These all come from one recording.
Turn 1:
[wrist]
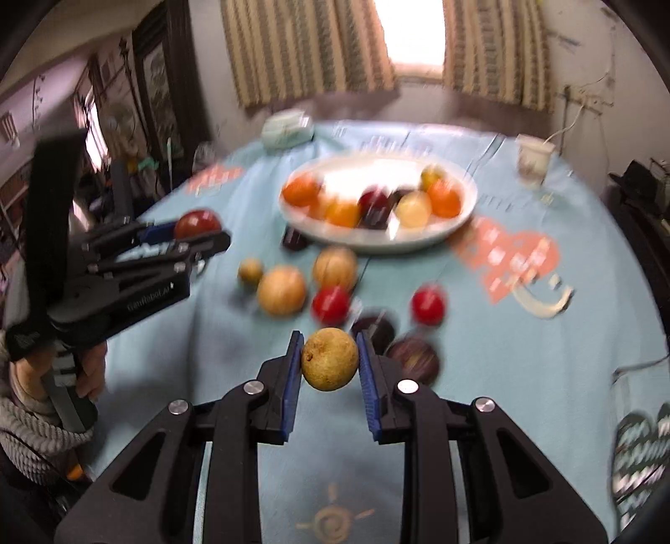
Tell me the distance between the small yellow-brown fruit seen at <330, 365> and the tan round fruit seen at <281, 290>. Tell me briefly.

About 12.1 centimeters apart.

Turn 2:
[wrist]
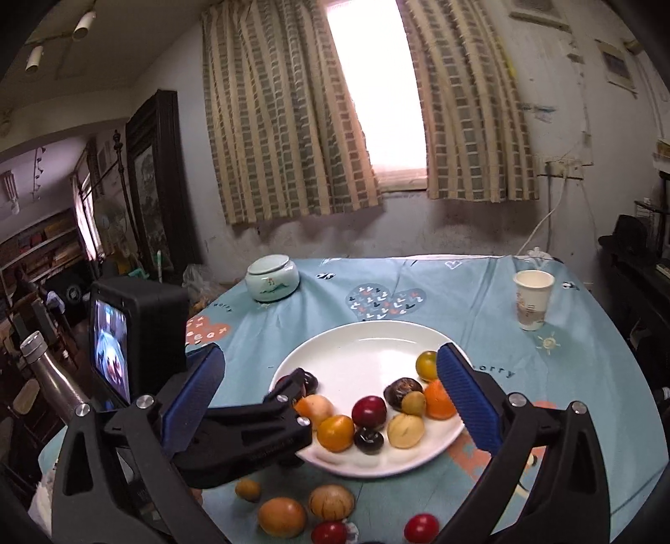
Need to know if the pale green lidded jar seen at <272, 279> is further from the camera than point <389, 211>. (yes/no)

No

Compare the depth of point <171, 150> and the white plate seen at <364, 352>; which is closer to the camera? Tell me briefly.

Going with the white plate seen at <364, 352>.

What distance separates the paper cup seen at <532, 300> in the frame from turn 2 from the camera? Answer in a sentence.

That's 30.7 centimeters.

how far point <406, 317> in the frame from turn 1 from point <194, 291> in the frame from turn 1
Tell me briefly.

Looks like 22.5 centimeters.

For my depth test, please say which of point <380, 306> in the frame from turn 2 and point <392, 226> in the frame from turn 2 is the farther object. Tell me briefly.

Probably point <392, 226> in the frame from turn 2.

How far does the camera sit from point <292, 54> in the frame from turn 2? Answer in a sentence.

That's 83.2 centimeters.

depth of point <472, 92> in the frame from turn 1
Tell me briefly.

Roughly 70.4 centimeters from the viewpoint.

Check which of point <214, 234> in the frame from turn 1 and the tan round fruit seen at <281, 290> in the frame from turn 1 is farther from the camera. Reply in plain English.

The tan round fruit seen at <281, 290> in the frame from turn 1, I'd say.

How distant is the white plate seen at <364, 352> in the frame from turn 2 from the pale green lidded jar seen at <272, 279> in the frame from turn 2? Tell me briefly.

Roughly 30.2 centimeters.

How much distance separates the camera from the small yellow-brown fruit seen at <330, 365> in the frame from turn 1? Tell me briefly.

9.9 centimeters or so.

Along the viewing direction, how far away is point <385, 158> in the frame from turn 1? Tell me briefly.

39.6 centimeters from the camera.

